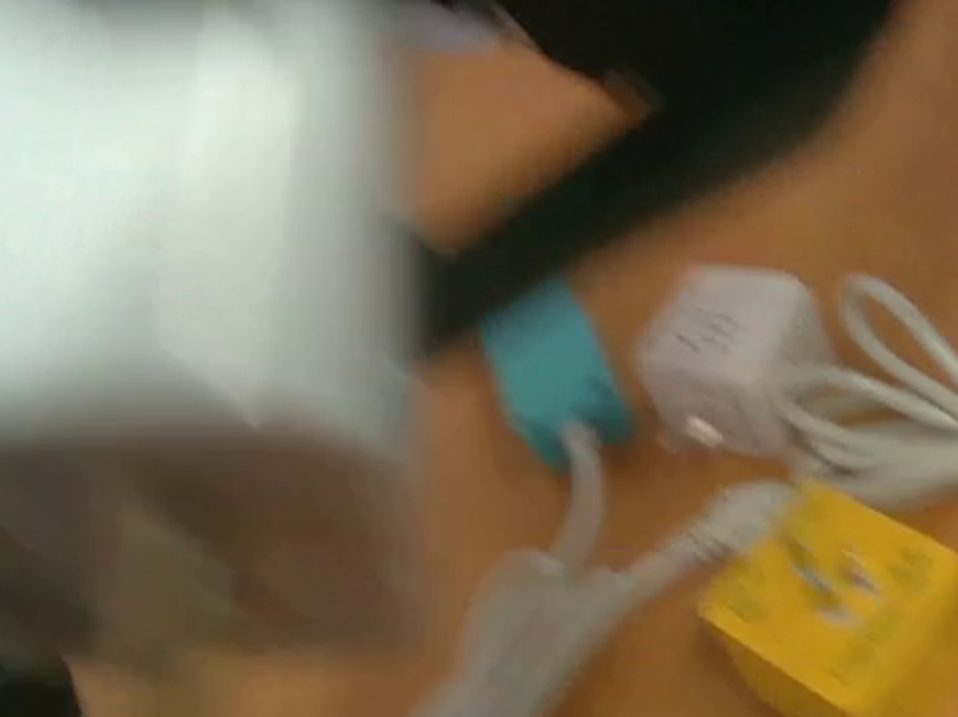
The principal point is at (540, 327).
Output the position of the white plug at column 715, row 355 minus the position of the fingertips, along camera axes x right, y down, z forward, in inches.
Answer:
(2.7, -0.9, 12.7)
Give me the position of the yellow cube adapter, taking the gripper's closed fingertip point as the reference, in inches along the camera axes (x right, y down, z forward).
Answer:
(3.5, 2.1, 8.5)
